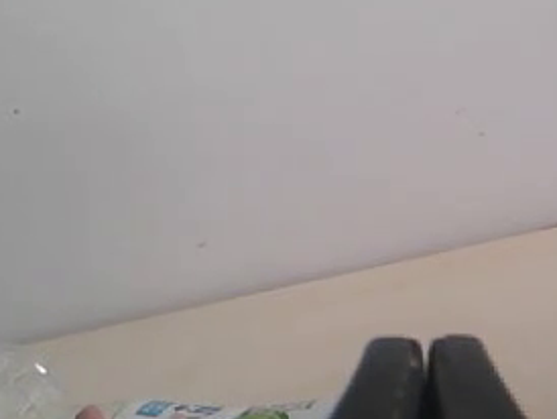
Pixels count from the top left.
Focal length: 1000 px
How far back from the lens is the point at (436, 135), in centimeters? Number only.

67.0

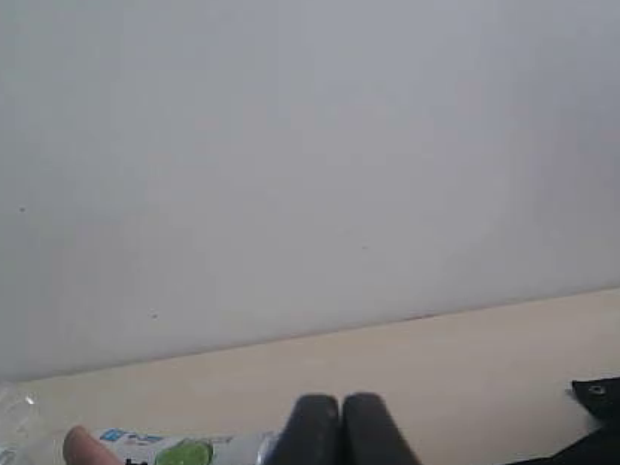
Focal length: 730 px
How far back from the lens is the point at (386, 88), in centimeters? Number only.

62.1

